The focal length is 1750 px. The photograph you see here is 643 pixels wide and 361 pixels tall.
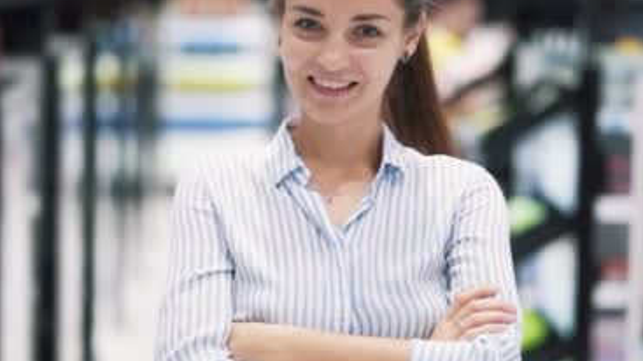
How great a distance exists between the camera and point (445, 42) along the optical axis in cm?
920

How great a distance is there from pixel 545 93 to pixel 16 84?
1639mm

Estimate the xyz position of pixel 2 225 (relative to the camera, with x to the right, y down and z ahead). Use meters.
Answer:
(-0.89, 0.12, 4.87)

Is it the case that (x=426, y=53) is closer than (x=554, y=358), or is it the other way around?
(x=426, y=53)

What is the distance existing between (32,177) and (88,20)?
1.98 m

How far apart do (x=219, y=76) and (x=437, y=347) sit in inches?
542

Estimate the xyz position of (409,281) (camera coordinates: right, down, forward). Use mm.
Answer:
(100, 115, 2003)

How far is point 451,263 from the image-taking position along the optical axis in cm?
206

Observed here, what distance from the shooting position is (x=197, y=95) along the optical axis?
15.7 metres

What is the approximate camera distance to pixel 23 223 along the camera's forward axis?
17.9ft

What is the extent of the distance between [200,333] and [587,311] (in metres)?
2.80

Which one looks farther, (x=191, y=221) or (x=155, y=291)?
(x=155, y=291)

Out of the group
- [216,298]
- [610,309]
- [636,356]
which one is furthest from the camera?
[610,309]

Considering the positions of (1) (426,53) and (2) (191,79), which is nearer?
(1) (426,53)

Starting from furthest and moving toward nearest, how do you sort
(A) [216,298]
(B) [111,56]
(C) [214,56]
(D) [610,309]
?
(C) [214,56] → (B) [111,56] → (D) [610,309] → (A) [216,298]

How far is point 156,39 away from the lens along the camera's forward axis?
43.2ft

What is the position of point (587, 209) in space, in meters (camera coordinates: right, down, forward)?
(0.70, 0.08, 4.59)

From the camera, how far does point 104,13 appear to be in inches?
349

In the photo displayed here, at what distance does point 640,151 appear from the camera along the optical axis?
550 centimetres

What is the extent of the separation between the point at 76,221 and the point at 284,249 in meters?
6.70

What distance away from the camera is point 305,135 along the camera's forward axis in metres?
2.09

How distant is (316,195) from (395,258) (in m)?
0.12

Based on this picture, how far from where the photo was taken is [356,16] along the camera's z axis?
6.56 ft
